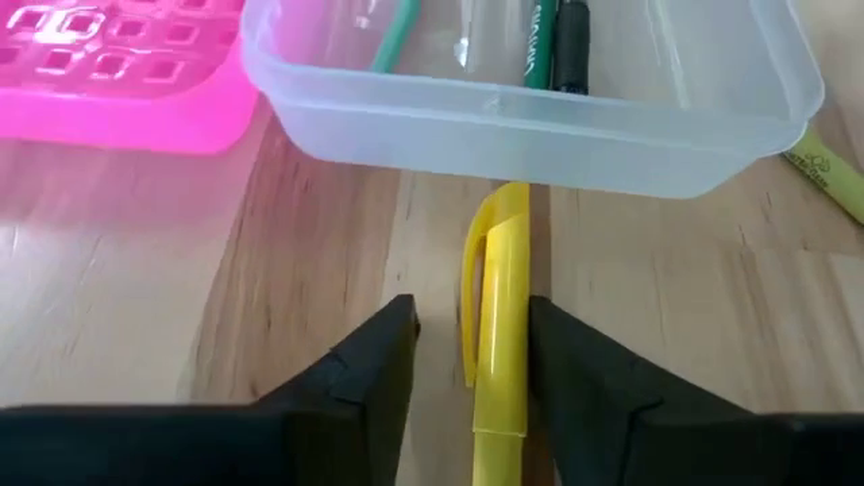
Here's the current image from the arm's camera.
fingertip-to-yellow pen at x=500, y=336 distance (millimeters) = 22
